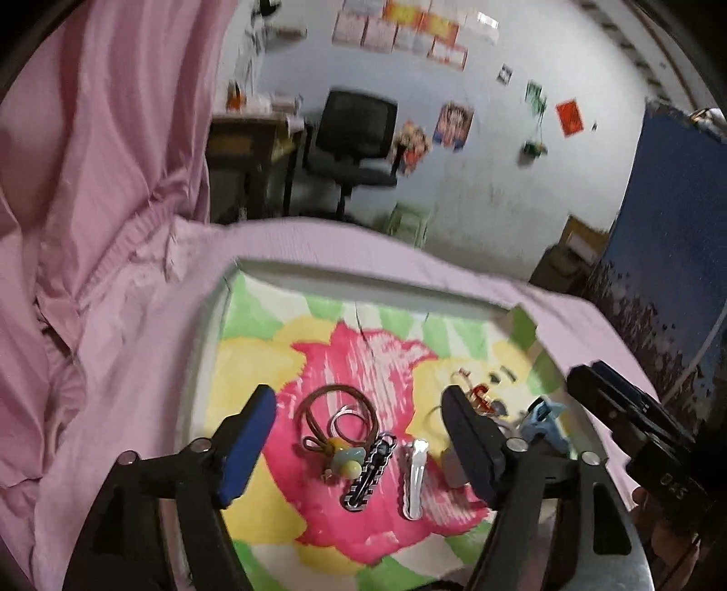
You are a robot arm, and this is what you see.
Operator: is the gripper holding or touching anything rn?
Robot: No, the fingers are open with nothing gripped between them.
Operator: Estimate the distance between the camera and the black-and-white striped hair clip at 370,473. (in centimetres) A rough figure will do. Reply in plain English.
Robot: From where the picture was taken, the black-and-white striped hair clip at 370,473 is about 15 centimetres away.
Operator: I'd like the distance from the camera to the white snap hair clip at 416,478. (in centimetres) A rough figure will do. Reply in plain English.
Robot: The camera's distance to the white snap hair clip at 416,478 comes out to 15 centimetres.
Operator: depth from camera for the shallow grey-rimmed tray at 205,364
(in centimetres) A rough figure will do. Reply in plain English.
Robot: The depth of the shallow grey-rimmed tray at 205,364 is 16 centimetres.
Operator: Say the depth of the pink-sheeted bed at 136,364. (in centimetres) A rough figure will do. Reply in plain English.
Robot: In camera coordinates, the pink-sheeted bed at 136,364 has a depth of 16 centimetres.
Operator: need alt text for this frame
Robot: An open black gripper hovers over a colorful flower-patterned tray of small hair accessories in a room with pink fabric and an office chair.
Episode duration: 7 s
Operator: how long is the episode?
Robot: The episode is 7 s long.
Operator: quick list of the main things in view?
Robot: gripper fingers, tray, hair clips, hair tie, pink fabric, office chair, desk, wall papers
